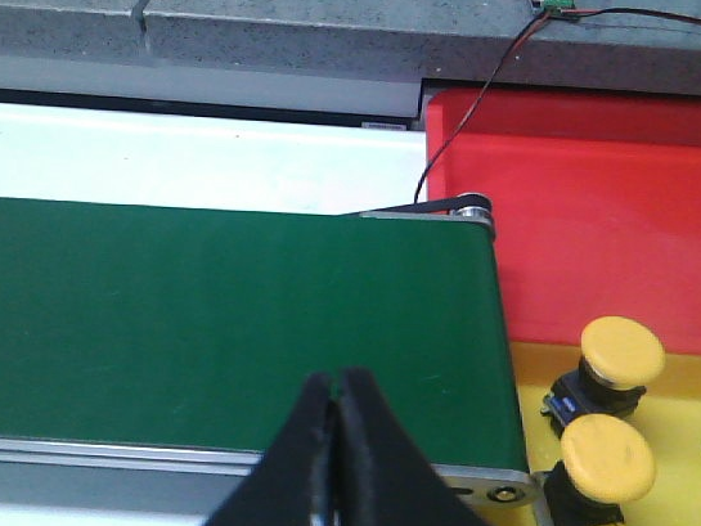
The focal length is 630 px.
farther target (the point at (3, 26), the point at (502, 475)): the point at (3, 26)
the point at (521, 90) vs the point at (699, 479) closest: the point at (699, 479)
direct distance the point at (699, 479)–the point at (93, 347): 316 millimetres
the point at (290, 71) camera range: 508 millimetres
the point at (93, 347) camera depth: 303 millimetres
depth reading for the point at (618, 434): 276 millimetres
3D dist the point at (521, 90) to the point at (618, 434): 316 millimetres
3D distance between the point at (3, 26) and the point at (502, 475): 485 millimetres
